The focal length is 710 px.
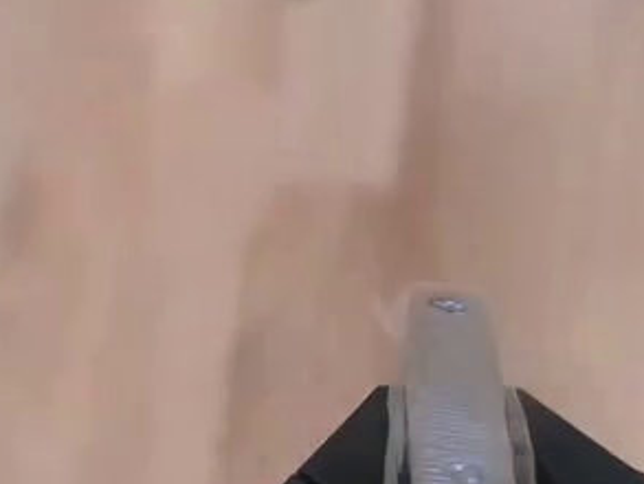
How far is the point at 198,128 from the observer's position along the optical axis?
0.250m

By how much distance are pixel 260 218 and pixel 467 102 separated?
0.076 meters

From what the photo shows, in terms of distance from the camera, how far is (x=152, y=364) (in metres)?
0.232

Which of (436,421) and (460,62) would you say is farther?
(460,62)

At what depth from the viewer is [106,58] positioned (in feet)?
0.880

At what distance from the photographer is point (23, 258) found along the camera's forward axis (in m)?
0.255

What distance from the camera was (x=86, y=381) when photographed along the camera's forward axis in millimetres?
236

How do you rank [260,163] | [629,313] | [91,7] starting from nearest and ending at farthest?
[629,313] < [260,163] < [91,7]

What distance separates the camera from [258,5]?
0.257m

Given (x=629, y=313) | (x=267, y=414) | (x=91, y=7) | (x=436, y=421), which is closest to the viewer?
(x=436, y=421)

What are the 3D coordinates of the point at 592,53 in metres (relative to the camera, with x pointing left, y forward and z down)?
(-0.085, 0.220, -0.059)

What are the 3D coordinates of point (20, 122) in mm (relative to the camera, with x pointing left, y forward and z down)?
(107, 271, -42)

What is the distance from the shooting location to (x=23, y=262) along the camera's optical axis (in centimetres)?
25.5

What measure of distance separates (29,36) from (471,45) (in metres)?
0.164

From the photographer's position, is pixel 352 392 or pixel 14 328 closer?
pixel 352 392

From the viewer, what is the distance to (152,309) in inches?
9.34

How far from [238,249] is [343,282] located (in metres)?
0.037

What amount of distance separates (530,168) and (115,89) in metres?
0.148

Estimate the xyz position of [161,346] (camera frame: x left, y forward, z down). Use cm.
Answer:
(5.1, 23.3, 3.4)

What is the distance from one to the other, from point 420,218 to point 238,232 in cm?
6.0

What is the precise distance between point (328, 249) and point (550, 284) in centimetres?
6.9

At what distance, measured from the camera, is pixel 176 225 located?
0.243 metres

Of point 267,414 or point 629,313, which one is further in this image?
point 267,414
